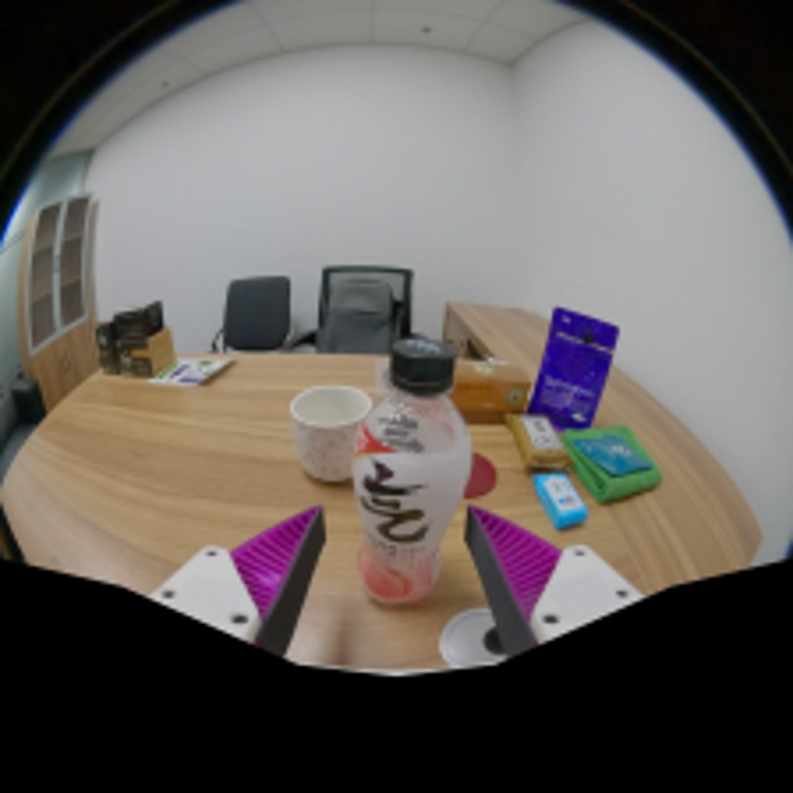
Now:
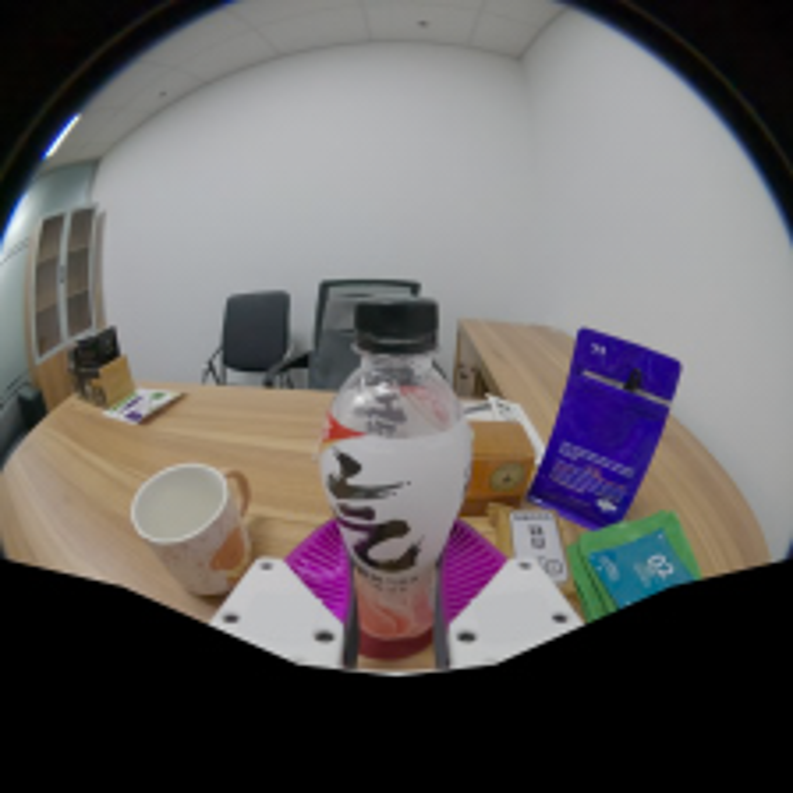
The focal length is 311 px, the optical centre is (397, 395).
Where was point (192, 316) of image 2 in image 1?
[190, 301]
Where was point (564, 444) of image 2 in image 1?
[547, 378]
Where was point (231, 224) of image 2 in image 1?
[231, 213]
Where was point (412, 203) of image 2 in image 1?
[403, 198]
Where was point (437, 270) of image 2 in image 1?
[424, 258]
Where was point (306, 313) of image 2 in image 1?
[307, 296]
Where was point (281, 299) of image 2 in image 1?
[283, 283]
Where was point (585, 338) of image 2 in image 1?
[558, 313]
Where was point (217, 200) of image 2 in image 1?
[217, 189]
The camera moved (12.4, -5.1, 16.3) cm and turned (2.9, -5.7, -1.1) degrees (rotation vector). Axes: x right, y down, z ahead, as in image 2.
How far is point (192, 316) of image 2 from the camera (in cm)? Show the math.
Match in image 1: (190, 301)
Lens distortion: too large to triangulate
Estimated depth ≈ 157.7 cm
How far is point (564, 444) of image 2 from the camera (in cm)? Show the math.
Match in image 1: (547, 378)
Lens distortion: too large to triangulate
Estimated depth ≈ 28.4 cm
